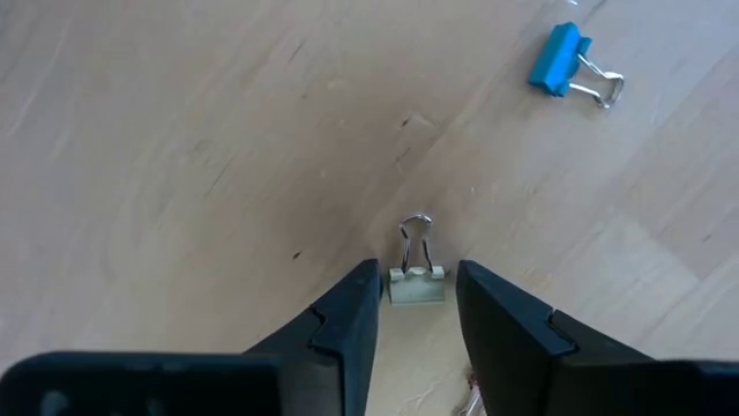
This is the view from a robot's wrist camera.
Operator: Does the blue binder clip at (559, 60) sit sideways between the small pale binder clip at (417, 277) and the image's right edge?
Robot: yes
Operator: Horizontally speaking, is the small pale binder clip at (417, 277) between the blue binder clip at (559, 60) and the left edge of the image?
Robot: yes
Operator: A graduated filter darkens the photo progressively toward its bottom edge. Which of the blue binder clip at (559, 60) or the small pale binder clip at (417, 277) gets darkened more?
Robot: the small pale binder clip
